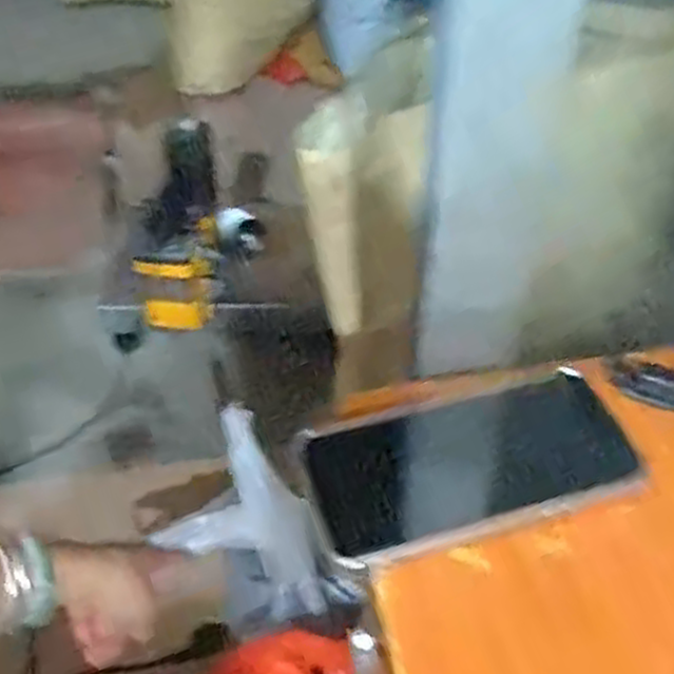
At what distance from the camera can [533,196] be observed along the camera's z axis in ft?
2.777

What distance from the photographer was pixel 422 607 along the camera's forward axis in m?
0.374

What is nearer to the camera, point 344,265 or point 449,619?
point 449,619

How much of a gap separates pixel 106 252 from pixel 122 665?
0.740 metres

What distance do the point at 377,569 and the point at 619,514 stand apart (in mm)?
122

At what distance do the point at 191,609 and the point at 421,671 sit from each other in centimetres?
66.6

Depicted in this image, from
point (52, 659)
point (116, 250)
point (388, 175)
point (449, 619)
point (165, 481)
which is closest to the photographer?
point (449, 619)

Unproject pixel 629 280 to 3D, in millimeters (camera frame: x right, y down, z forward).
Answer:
(317, -62, 906)

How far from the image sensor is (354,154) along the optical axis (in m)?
0.623

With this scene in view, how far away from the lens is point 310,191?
2.019 feet

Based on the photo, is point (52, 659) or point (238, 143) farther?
point (238, 143)

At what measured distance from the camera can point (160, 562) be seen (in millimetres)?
973

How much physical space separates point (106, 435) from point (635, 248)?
0.788 meters

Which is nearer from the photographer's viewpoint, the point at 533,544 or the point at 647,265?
the point at 533,544

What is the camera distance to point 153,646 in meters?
0.957

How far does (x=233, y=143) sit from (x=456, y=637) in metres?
1.598

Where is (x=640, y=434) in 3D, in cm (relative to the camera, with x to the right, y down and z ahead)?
(15.8, 5.0, 43.8)

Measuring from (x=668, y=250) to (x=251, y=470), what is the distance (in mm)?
522

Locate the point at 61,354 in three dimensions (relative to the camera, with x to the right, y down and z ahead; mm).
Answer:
(-427, 27, 1315)

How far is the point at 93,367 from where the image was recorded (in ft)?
4.284

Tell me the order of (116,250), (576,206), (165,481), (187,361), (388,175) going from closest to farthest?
(388,175) → (576,206) → (165,481) → (187,361) → (116,250)

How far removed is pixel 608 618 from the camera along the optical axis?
1.242 feet

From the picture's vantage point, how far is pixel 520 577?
1.268ft
